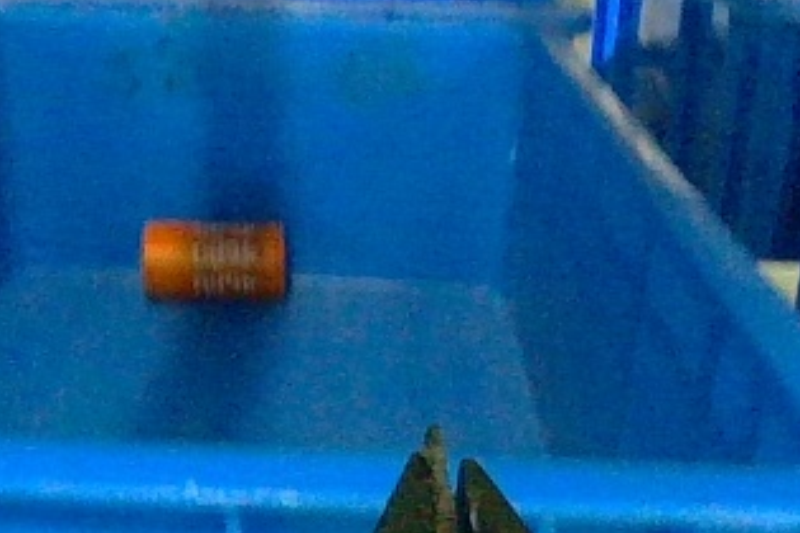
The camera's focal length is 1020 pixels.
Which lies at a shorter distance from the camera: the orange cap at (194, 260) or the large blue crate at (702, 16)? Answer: The orange cap
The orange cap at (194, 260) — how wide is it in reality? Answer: 1.6 inches
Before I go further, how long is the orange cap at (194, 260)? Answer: 3.0 inches
